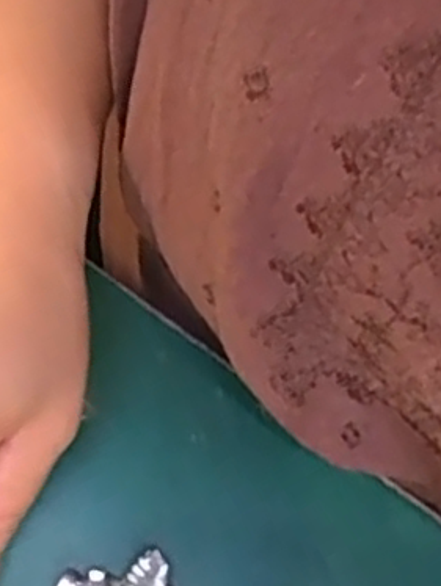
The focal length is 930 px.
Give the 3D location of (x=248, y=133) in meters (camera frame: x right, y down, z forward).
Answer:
(0.006, -0.035, 0.206)

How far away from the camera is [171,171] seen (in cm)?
25.2

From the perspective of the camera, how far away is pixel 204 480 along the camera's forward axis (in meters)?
0.291

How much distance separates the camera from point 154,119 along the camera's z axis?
0.830 feet

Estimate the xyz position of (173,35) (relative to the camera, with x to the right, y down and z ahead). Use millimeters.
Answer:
(-12, -65, 232)

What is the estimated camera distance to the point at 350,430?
0.258 meters

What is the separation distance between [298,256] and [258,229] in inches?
0.47

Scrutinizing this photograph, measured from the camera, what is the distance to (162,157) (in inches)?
10.09

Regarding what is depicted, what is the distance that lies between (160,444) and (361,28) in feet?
0.500

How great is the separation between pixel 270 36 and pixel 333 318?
71 mm

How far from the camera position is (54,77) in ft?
0.931

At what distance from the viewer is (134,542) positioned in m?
0.285

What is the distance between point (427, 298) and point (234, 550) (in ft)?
0.393

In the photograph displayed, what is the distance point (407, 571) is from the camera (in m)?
0.288

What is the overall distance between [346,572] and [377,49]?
0.544 ft

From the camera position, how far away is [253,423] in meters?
0.296

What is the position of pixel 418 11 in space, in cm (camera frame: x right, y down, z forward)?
(3.8, -5.4, 18.3)

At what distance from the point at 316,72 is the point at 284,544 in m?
0.155
